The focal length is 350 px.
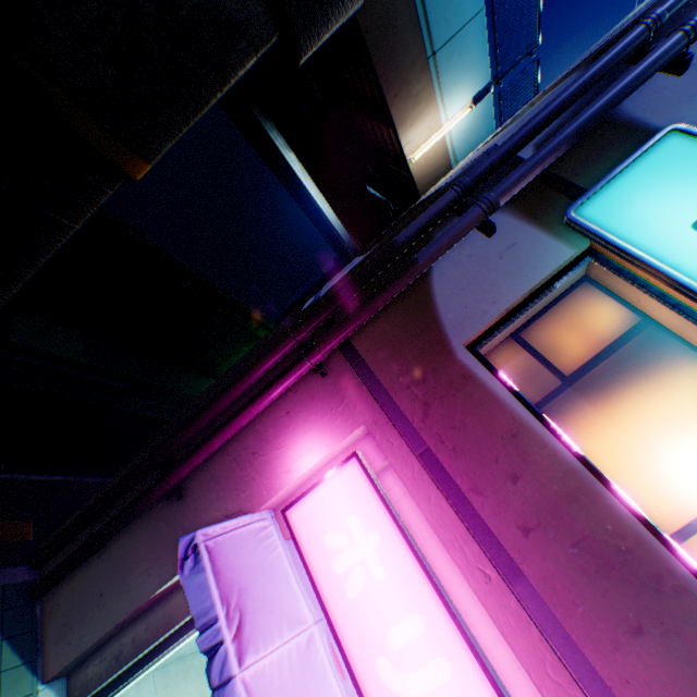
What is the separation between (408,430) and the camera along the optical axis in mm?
3611

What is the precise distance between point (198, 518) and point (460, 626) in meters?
3.15

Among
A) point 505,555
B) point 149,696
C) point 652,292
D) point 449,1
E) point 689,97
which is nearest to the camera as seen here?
point 505,555

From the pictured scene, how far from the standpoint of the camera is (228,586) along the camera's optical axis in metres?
3.49

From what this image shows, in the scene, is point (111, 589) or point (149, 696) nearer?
point (111, 589)

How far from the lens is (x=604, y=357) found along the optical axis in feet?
12.0

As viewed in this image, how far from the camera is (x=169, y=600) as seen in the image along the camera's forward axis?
174 inches

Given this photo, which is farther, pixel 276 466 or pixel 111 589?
pixel 111 589

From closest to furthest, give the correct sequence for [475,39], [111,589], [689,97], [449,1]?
[689,97] → [111,589] → [449,1] → [475,39]

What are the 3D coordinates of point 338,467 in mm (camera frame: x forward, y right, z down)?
(3883, -115, 1329)

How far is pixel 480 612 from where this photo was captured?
326cm

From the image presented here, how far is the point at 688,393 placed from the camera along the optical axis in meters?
3.25

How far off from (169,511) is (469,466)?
387cm

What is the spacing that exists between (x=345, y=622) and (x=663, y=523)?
2.97 metres

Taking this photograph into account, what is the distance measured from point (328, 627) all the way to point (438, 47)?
32.2 feet

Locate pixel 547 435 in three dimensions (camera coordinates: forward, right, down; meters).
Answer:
(3.08, 1.75, 0.76)

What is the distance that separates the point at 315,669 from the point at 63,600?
3949 millimetres

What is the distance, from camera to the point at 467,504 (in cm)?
315

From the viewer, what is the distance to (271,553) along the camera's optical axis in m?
3.88

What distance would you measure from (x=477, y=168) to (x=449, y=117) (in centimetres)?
561

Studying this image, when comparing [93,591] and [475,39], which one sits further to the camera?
[475,39]

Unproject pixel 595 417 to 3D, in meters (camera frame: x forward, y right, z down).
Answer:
(3.49, 2.47, 0.69)

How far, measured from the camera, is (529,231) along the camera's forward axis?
3.82 m
